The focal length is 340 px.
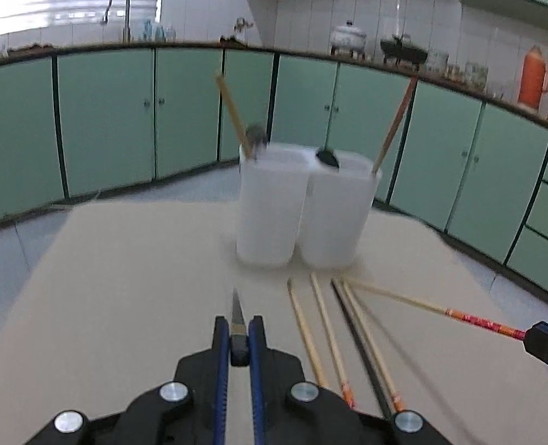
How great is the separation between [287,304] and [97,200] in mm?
1519

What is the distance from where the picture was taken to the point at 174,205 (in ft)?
1.60

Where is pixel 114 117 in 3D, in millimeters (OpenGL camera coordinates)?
(-740, 509, -1416)

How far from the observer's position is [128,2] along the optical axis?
1528mm

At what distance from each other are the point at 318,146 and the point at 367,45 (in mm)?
896

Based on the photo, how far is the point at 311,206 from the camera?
1.170 feet

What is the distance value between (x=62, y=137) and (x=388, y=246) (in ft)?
4.71

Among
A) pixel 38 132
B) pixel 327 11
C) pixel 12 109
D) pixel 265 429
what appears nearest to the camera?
pixel 265 429

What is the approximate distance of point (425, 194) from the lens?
1639mm

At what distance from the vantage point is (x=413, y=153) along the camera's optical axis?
161.9cm

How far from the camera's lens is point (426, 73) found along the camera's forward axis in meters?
1.52

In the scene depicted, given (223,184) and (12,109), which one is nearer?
(12,109)

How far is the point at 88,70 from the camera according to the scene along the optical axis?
1230mm

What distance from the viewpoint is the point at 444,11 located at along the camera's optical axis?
1.64 metres

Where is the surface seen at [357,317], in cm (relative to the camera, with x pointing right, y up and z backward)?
(8.6, -9.4, -32.6)

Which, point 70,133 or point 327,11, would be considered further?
point 327,11

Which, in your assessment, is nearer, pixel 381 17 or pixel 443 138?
pixel 443 138

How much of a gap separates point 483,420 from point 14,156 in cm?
166.3

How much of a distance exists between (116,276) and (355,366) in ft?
0.84

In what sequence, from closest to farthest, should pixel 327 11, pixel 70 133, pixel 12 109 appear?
pixel 12 109 → pixel 70 133 → pixel 327 11

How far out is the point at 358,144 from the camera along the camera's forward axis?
184.0 centimetres

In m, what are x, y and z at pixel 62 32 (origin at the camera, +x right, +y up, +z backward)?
(-1.176, 1.140, -1.446)

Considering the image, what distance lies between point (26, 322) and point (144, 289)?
0.13 metres
